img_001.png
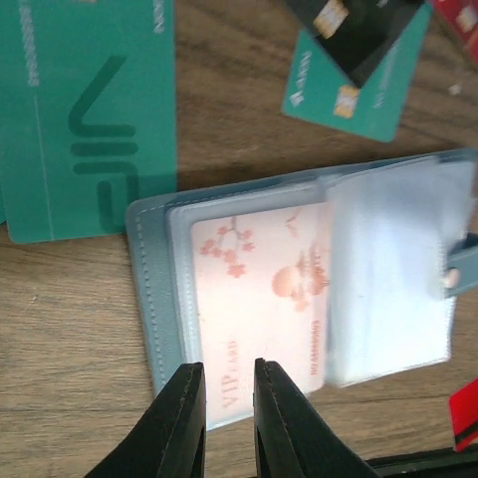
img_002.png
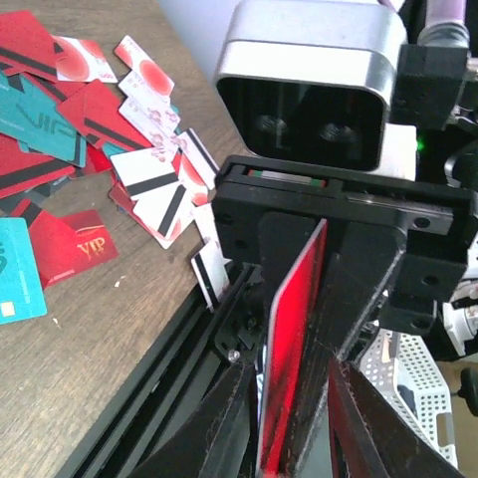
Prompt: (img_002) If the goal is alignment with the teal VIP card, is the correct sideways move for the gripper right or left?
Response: left

